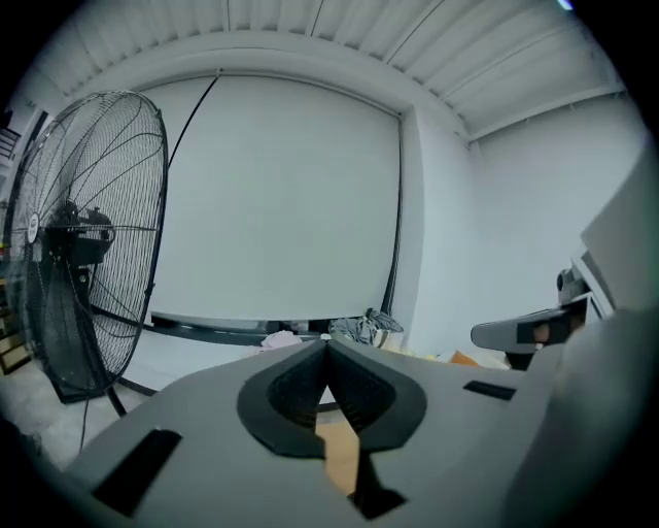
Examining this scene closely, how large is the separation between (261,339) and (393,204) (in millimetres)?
1328

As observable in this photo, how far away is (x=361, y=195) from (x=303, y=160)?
437 millimetres

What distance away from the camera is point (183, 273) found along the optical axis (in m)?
0.647

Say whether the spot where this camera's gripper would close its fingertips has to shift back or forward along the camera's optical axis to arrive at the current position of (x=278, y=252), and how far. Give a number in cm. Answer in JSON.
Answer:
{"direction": "forward", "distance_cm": 70.9}

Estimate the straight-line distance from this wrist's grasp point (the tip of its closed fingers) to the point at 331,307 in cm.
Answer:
86.5

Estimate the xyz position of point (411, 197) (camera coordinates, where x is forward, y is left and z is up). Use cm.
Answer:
(100.3, -62.2, 51.1)

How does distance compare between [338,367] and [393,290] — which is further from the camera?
[393,290]

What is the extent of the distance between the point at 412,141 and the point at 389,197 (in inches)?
21.57

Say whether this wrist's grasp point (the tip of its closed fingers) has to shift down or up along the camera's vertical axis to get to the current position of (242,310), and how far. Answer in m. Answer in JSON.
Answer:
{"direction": "down", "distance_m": 0.183}

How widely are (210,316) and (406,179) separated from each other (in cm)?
159.9

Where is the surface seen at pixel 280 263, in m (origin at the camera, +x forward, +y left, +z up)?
(0.827, 0.250, 0.019)

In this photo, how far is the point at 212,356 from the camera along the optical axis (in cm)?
67.4

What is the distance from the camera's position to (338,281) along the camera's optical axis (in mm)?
954

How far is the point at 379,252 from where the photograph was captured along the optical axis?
1050 mm

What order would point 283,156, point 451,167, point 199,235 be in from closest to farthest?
point 199,235 → point 283,156 → point 451,167

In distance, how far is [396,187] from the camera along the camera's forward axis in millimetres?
1077

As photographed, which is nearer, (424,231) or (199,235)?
(199,235)

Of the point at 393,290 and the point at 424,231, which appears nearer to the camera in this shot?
the point at 424,231

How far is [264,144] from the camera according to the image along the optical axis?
0.743 metres

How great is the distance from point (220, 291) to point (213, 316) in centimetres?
14.6

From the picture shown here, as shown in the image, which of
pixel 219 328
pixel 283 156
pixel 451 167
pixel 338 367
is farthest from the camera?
pixel 451 167

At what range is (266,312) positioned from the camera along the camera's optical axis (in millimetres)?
812

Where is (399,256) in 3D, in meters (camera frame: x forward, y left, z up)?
(1.087, -0.536, 0.080)

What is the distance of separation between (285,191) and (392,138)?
106.5cm

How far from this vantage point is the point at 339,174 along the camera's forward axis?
2.986 feet

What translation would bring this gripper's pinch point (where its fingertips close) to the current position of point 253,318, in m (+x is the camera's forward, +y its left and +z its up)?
(0.678, 0.407, -0.227)

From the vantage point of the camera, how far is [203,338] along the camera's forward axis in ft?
2.512
